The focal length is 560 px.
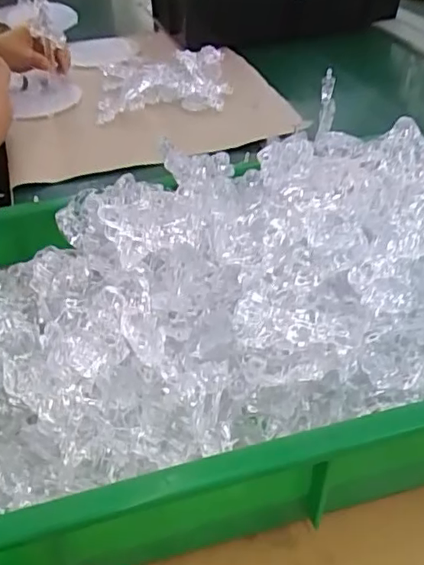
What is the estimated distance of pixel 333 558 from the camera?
295 millimetres

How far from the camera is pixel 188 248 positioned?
35.0 cm

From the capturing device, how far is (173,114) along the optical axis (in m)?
0.782

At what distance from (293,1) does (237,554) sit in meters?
0.886

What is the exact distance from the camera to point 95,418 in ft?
0.950

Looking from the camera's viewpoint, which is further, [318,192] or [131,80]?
[131,80]

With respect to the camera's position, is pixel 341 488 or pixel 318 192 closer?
pixel 341 488

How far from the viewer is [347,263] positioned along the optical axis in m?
0.320

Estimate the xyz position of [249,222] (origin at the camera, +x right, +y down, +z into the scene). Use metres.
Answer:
(0.021, -0.034, 0.331)

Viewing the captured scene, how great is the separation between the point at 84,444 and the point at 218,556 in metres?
0.098

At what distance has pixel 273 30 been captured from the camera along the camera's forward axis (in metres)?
1.033

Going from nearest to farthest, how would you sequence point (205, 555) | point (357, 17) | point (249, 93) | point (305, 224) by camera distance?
point (205, 555) → point (305, 224) → point (249, 93) → point (357, 17)

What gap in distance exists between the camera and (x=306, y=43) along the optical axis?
1.010 meters

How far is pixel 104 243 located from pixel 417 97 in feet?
3.720

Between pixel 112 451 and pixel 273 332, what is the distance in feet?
0.355

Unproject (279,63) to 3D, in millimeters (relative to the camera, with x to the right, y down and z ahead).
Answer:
(116, -384, 1051)

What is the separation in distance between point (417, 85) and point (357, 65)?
335 millimetres

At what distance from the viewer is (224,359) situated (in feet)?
1.017

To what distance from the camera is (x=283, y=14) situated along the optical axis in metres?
0.995

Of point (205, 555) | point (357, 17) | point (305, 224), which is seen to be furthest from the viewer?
point (357, 17)

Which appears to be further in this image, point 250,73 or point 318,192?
point 250,73

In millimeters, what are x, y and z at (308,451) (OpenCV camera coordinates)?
(43, 76, 249)

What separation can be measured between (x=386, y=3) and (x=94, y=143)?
555mm
